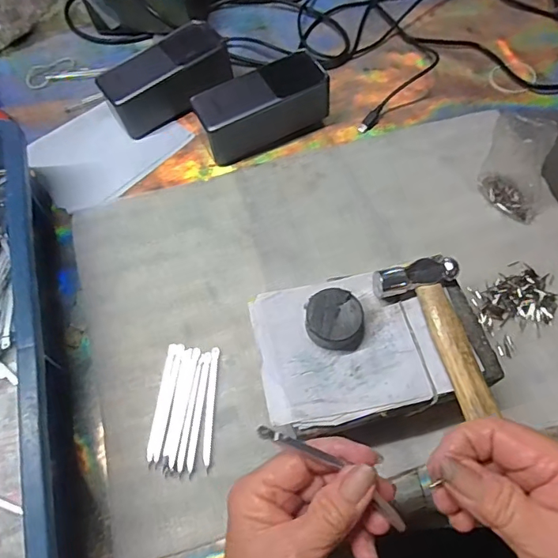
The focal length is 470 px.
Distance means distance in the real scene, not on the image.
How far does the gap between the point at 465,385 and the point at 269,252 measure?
0.651 ft

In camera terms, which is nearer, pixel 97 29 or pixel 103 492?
pixel 103 492

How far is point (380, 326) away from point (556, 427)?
0.538 ft

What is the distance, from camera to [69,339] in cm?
39.4

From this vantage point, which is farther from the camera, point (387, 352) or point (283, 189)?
point (283, 189)

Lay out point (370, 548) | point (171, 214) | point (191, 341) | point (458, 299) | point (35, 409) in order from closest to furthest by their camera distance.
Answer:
point (370, 548)
point (35, 409)
point (458, 299)
point (191, 341)
point (171, 214)

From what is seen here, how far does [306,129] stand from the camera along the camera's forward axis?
0.49 m

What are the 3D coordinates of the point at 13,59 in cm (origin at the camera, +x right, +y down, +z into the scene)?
(-30.1, -24.8, 53.3)

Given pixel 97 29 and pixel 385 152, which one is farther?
pixel 97 29

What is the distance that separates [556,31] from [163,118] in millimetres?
451

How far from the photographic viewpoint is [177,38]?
1.529ft

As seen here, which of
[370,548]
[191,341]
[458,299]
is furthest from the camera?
[191,341]

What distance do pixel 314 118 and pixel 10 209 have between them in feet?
0.97

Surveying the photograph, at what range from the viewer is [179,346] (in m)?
0.39

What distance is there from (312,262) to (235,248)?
71 mm

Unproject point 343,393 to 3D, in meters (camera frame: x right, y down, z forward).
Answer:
(0.043, 0.076, 0.313)

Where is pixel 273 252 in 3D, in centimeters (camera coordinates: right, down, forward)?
(-0.5, -2.4, 42.4)

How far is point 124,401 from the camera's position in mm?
371

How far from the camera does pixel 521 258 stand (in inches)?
16.61

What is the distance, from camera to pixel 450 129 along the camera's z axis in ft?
1.58

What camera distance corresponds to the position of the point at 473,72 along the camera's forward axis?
0.52 metres

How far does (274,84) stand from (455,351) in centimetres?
37.2

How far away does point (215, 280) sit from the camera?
1.358ft
